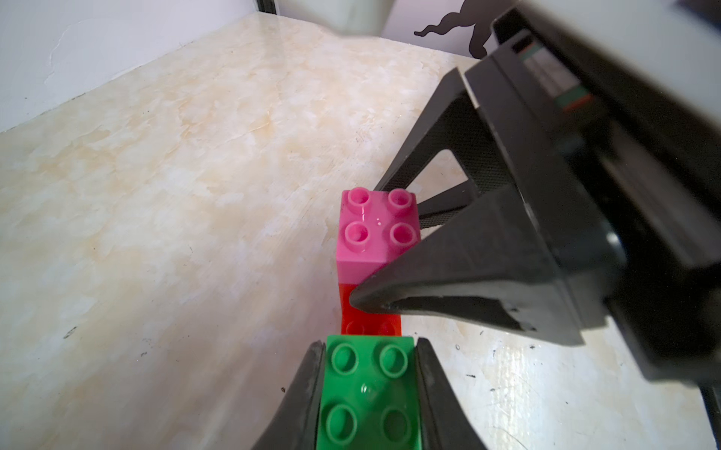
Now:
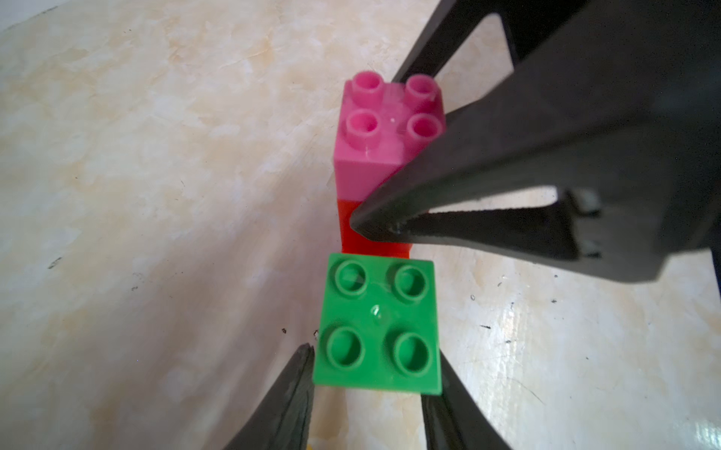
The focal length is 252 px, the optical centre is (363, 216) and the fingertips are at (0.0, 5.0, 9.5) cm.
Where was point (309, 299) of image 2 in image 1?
[306, 355]
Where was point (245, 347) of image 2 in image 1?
[247, 408]
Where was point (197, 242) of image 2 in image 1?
[203, 305]
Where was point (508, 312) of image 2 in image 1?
[491, 360]
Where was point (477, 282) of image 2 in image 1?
[461, 332]
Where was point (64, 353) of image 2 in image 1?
[74, 423]
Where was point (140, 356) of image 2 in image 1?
[147, 422]
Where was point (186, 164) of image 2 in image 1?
[194, 231]
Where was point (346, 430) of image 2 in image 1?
out of view
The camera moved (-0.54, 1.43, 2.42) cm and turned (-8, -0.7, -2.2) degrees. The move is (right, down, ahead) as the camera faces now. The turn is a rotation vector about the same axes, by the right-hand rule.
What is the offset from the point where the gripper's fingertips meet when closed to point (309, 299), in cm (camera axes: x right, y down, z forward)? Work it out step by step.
Same point in image 1: (306, 355)
Lens distortion: small, but non-square pixels can throw off triangulation
Estimated depth ≈ 16.1 cm
Right of the camera ≈ -3.4 cm
Down from the camera ≈ 5.0 cm
Offset = (right, down, depth) − fingertips = (-3.4, 5.0, 16.1) − (0.0, 5.0, 9.5) = (-3.4, 0.0, 6.6) cm
Between the fingers? no
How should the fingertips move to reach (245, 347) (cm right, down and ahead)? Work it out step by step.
Same point in image 1: (247, 408)
Lens distortion: small, but non-square pixels can throw off triangulation
Estimated depth ≈ 14.6 cm
Right of the camera ≈ -6.8 cm
Down from the camera ≈ 7.1 cm
Offset = (right, down, depth) − fingertips = (-6.8, 7.1, 14.6) − (0.0, 5.0, 9.5) = (-6.8, 2.1, 5.1) cm
Between the fingers? no
